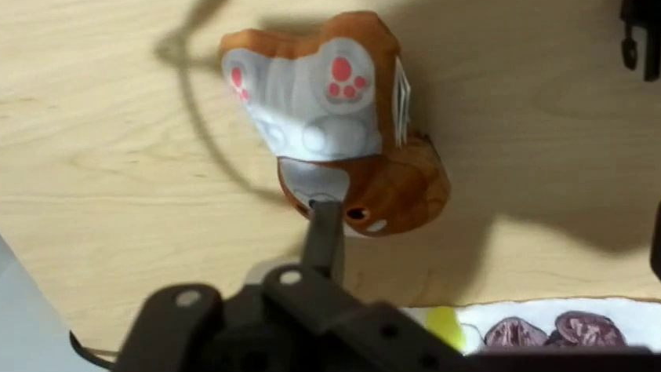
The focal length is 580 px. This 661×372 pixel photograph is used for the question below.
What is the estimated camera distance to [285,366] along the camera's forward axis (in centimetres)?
11.9

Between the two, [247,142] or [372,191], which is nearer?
[372,191]

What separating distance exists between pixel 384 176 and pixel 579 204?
141mm

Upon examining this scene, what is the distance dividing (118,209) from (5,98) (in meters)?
0.093

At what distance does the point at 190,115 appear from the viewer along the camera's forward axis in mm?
346

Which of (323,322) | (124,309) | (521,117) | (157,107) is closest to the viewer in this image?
(323,322)

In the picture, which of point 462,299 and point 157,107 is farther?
point 462,299

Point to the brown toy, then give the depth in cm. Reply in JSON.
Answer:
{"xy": [351, 133], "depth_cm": 26.1}

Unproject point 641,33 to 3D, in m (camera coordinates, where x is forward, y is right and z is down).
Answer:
(0.261, 0.150, -0.074)

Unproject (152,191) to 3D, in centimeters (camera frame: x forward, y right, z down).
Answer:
(38.5, -11.3, 0.3)

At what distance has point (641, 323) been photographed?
378mm

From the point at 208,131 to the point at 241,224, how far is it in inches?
2.81

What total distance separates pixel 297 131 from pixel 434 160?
0.068m

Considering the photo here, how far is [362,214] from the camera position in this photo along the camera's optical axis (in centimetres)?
28.6

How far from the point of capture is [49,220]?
41.5 cm

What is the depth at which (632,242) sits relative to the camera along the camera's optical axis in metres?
0.348

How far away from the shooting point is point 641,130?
30.4 cm

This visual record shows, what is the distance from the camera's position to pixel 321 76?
0.252 meters
